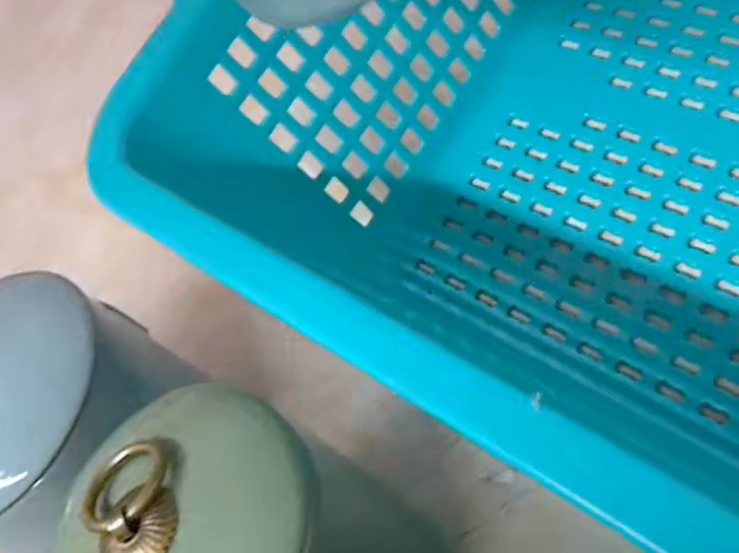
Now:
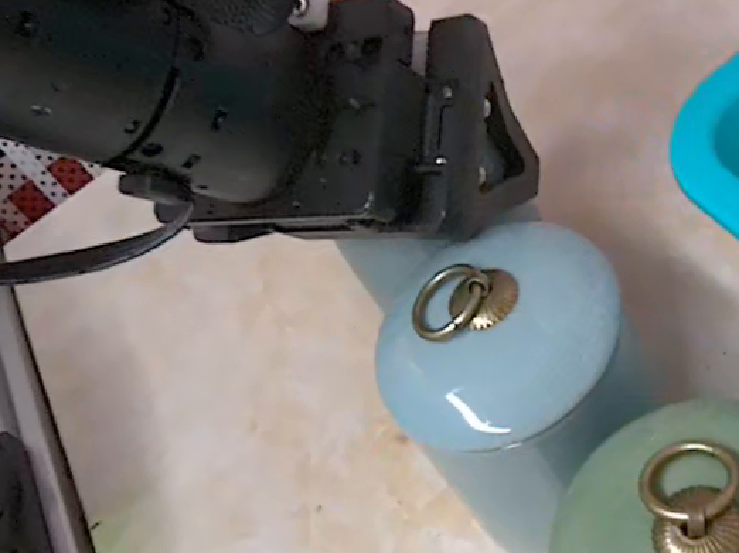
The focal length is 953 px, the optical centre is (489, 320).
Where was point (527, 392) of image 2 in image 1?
[19, 446]
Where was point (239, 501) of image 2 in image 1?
out of view
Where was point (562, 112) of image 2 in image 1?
hidden
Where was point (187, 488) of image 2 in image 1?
out of view
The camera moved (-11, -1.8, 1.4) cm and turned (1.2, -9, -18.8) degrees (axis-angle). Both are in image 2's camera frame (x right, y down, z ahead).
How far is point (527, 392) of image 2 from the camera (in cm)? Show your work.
In image 1: (19, 446)
Lens distortion: small, but non-square pixels can throw off triangulation
Estimated depth ≈ 27.8 cm
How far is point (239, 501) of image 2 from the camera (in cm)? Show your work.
In image 1: out of view, so can't triangulate
Estimated depth ≈ 41.1 cm
